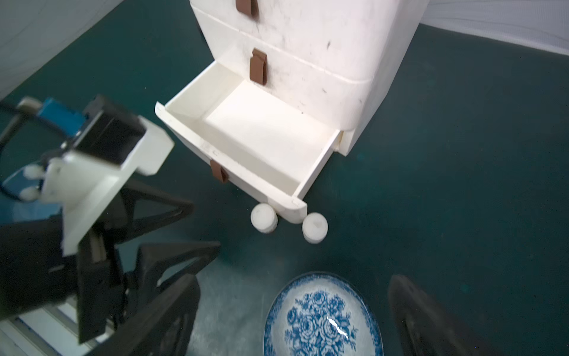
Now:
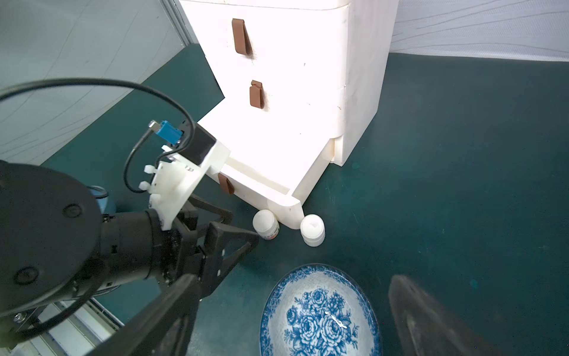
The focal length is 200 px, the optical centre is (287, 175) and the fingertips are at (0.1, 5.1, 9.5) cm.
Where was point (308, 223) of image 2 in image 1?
[311, 223]
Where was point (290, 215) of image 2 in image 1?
[293, 214]
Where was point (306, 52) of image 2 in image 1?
[332, 31]
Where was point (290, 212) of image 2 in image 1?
[294, 213]
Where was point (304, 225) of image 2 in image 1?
[307, 225]
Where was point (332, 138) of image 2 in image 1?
[344, 130]
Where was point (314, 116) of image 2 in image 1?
[327, 104]
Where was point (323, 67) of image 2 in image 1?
[350, 53]
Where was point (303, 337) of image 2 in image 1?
[302, 336]
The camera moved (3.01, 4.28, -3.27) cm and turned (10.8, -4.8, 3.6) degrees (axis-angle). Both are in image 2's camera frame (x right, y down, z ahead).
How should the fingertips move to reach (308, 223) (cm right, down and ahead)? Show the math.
In image 1: (311, 223)
Lens distortion: small
Corrected for the turn = (311, 223) rotated by (-10.8, 4.8, -3.6) degrees = (335, 264)
Parallax in y = 264 - 223 = 41 px
Pixels from centre = 264 - 175 = 89 px
Depth = (focal length · move down - pixels from centre · move ahead) / parallax = (200 · 4.28 - 89 · (-3.27)) / 41 = (856 - (-291.03)) / 41 = 1147.03 / 41 = 28.0 cm
Right of the camera ≈ 3.0 cm
Down from the camera ≈ 6.3 cm
Offset = (right, down, depth) - fingertips = (3.0, 6.3, 28.0) - (0.1, 5.1, 9.5) = (2.9, 1.2, 18.5) cm
Between the fingers? no
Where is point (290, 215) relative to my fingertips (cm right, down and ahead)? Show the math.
In image 1: (293, 214)
Lens distortion: small
Corrected for the turn = (293, 214) rotated by (-10.8, 4.8, -3.6) degrees = (315, 255)
Parallax in y = 255 - 215 = 40 px
Pixels from centre = 255 - 175 = 80 px
Depth = (focal length · move down - pixels from centre · move ahead) / parallax = (200 · 4.28 - 80 · (-3.27)) / 40 = (856 - (-261.6)) / 40 = 1117.6 / 40 = 27.9 cm
Right of the camera ≈ 0.4 cm
Down from the camera ≈ 5.2 cm
Offset = (right, down, depth) - fingertips = (0.4, 5.2, 27.9) - (0.1, 5.1, 9.5) = (0.3, 0.1, 18.4) cm
Between the fingers? no
